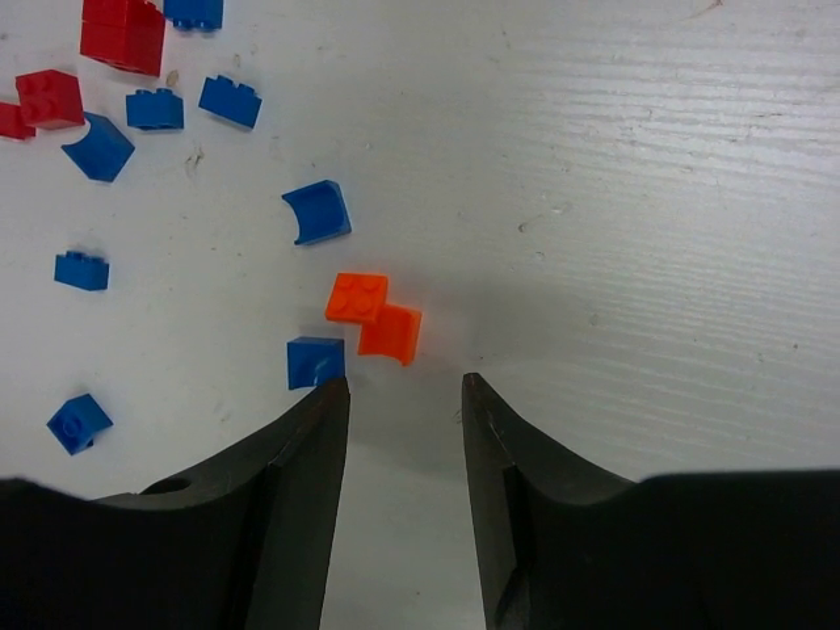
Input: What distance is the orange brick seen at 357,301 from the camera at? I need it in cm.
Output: 15.7
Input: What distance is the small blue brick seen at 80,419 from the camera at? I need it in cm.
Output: 19.1
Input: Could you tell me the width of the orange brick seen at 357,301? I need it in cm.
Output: 1.6
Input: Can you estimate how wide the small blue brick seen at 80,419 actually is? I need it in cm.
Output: 1.9
